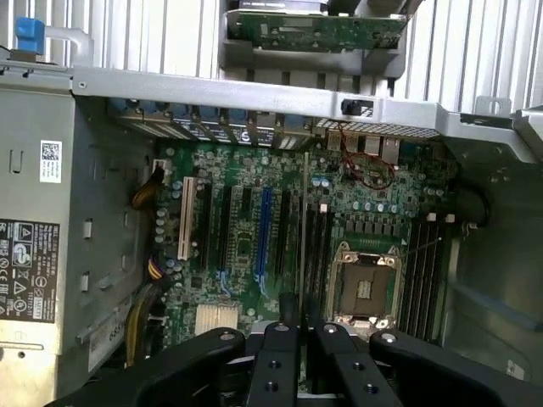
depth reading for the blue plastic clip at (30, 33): 8.1 inches
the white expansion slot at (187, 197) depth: 13.6 inches
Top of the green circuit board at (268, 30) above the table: 3.1 inches
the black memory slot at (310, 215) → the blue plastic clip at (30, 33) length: 10.8 inches
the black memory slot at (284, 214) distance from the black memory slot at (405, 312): 6.9 inches
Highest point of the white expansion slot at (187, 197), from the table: 0.7 inches
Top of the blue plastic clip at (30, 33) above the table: 6.1 inches
